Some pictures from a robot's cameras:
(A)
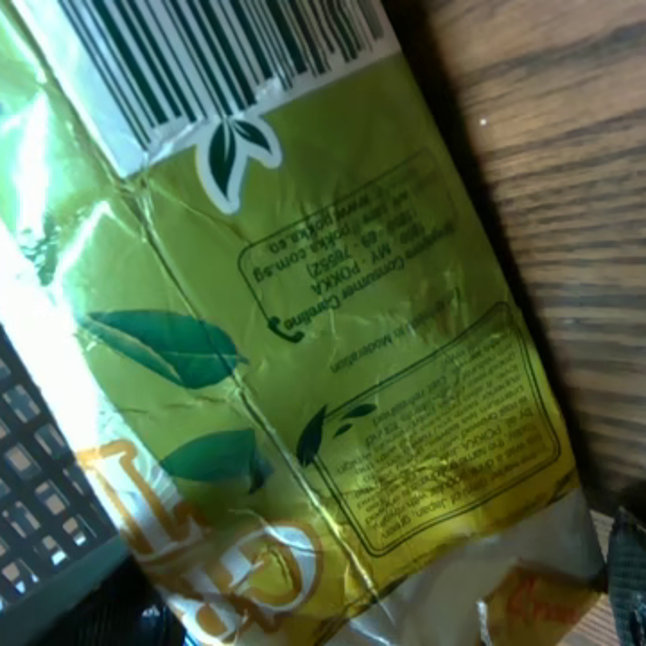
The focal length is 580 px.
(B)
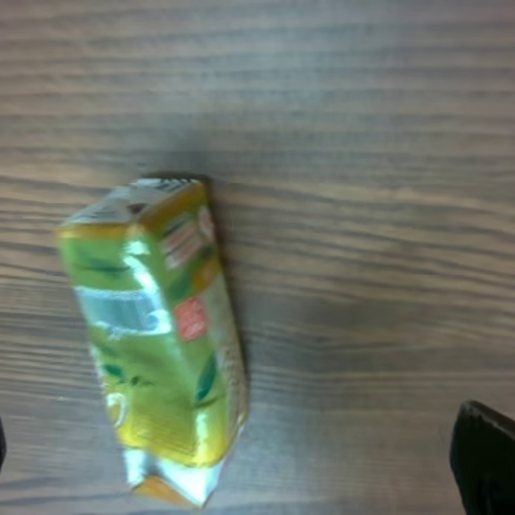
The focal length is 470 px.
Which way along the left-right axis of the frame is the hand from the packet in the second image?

right

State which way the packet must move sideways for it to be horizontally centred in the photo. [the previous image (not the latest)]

right

